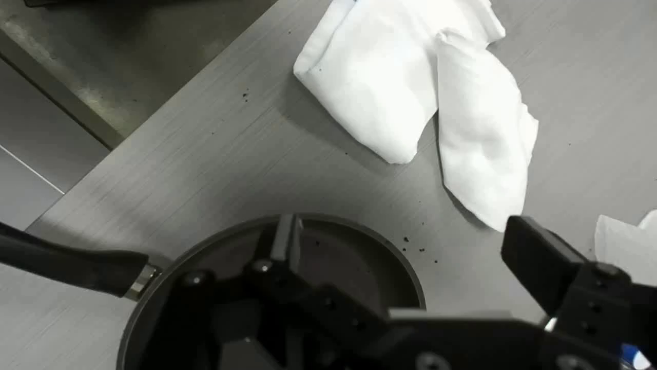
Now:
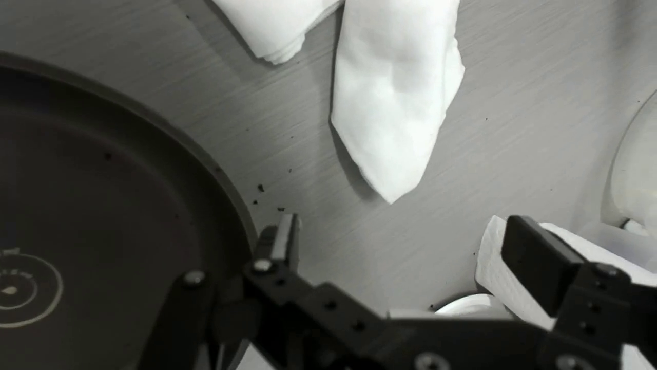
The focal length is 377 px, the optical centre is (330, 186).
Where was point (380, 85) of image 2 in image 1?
[475, 158]
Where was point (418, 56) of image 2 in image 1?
[498, 136]
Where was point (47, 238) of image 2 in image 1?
hidden
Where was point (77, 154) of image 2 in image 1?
[302, 246]
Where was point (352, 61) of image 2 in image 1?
[452, 147]
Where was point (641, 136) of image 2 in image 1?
out of view
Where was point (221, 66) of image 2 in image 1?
[369, 173]
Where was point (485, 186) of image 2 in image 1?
[584, 194]
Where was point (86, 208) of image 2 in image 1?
[310, 275]
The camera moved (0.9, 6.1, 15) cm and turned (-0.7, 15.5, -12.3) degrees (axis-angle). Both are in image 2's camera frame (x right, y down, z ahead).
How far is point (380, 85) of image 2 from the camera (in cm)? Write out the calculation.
Match in image 1: (475, 158)
Lens distortion: small
With the camera's turn undone = (475, 158) rotated by (0.7, -15.5, 12.3) degrees = (370, 174)
Disparity in y = 174 - 85 = 89 px
Pixels from centre = 174 - 186 = -12 px
Depth = (focal length * move down - pixels from centre * move ahead) / disparity = (377 * 6.1 - (-12) * 15) / 89 = (2299.7 - (-180)) / 89 = 2479.7 / 89 = 27.9 cm
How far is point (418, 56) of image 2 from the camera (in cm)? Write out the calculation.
Match in image 1: (498, 136)
Lens distortion: small
With the camera's turn undone = (498, 136) rotated by (0.7, -15.5, 12.3) degrees = (394, 159)
Disparity in y = 159 - 56 = 103 px
Pixels from centre = 159 - 186 = -27 px
Depth = (focal length * move down - pixels from centre * move ahead) / disparity = (377 * 6.1 - (-27) * 15) / 103 = (2299.7 - (-405)) / 103 = 2704.7 / 103 = 26.3 cm
